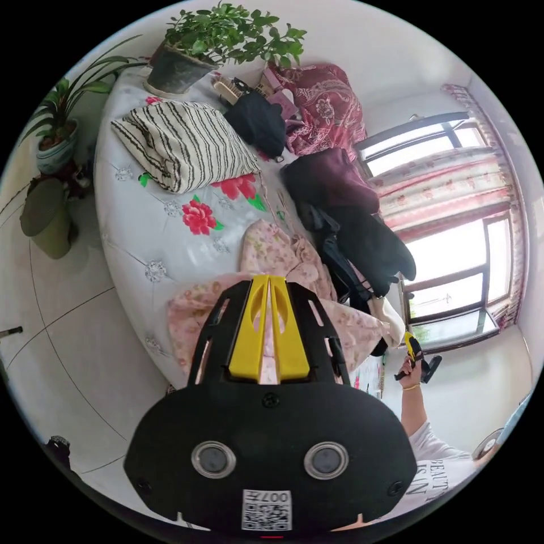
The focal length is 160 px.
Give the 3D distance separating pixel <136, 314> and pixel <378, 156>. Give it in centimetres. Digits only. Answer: 249.3
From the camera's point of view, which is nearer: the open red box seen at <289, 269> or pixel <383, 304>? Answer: Not in the image
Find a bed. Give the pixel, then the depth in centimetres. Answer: <136, 226>, 20.0 centimeters
